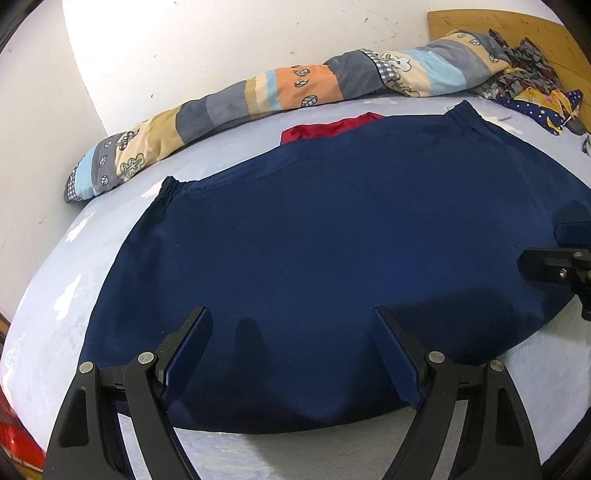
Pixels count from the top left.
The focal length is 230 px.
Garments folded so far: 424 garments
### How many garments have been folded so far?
424 garments

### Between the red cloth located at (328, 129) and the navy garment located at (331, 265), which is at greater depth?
the red cloth

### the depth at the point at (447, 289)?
110 mm

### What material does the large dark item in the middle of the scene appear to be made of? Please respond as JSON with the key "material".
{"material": "fabric"}

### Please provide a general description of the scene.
A large navy blue piece of fabric is spread over a pale surface, with a long, padded, multicoloured patterned roll behind it. Black gripper parts are visible at the lower and right edges, and a white wall stands in the background.

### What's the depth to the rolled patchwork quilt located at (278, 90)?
549 mm

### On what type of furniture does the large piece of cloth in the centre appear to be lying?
On a bed

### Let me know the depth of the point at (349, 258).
146 mm

